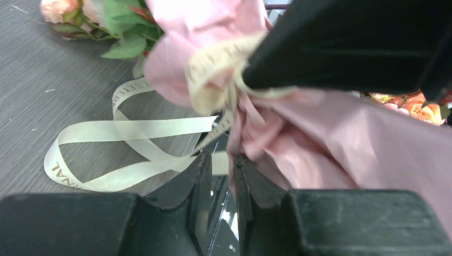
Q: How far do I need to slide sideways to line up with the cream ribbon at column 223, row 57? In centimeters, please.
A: 0.1 centimetres right
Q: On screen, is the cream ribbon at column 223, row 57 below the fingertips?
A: no
